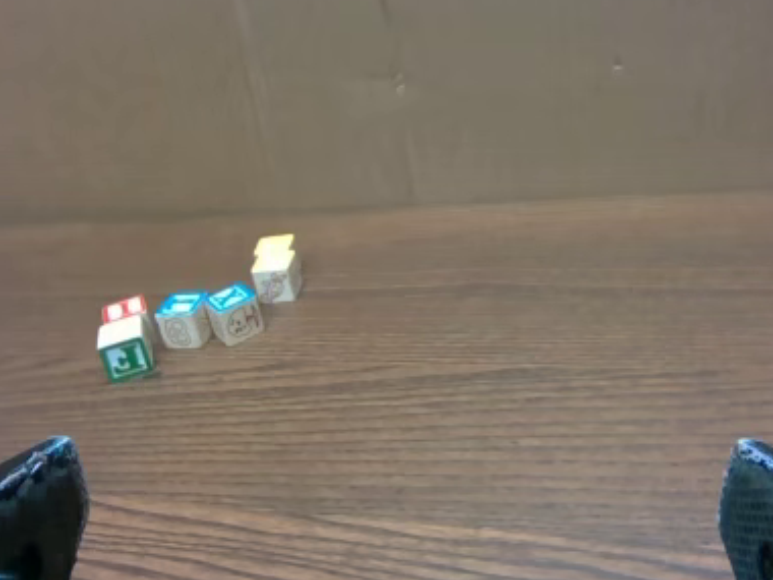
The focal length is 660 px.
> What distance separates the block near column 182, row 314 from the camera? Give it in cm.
47
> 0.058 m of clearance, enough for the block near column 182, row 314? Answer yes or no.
yes
